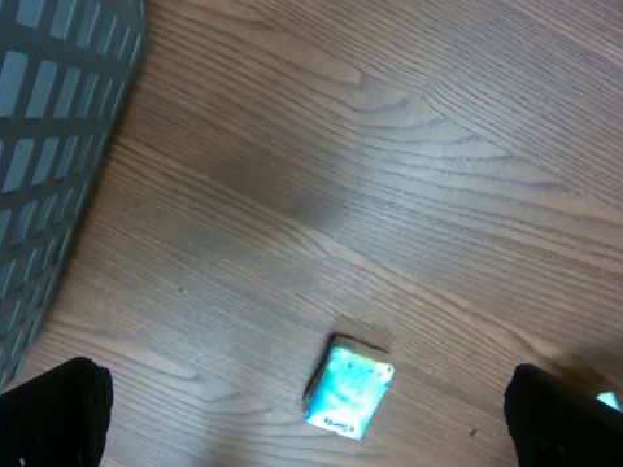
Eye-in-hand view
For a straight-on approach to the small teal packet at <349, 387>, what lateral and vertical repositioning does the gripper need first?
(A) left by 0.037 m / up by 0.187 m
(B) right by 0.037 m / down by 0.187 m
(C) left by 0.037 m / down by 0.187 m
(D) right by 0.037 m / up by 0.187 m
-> (B)
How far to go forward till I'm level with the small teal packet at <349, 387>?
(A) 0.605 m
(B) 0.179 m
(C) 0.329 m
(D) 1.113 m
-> (B)
